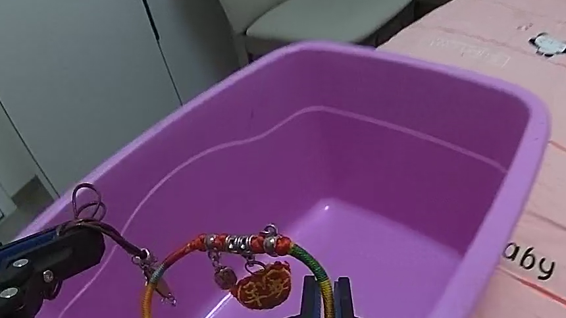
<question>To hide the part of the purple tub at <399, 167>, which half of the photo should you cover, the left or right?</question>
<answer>right</answer>
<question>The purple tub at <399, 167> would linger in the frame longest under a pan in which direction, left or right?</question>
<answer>right</answer>
